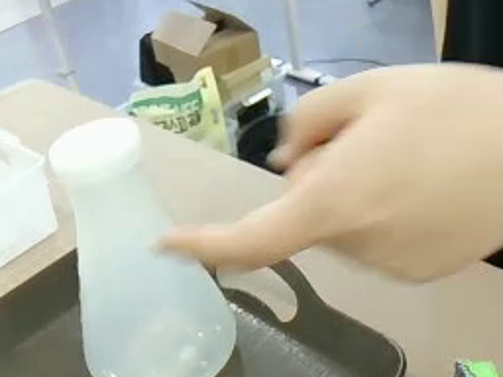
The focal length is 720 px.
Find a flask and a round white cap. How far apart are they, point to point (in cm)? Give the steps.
Flask: at (160, 321), depth ≈ 41.6 cm
Round white cap: at (99, 152), depth ≈ 36.5 cm
Gap across the image ≈ 9.7 cm
Depth gap = 41.6 - 36.5 = 5.1 cm
Distance = √(gap across the image² + depth gap²) = √(9.7² + 5.1²) = 11.0 cm
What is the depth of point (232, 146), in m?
2.21
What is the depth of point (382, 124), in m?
0.26
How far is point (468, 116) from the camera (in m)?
0.25
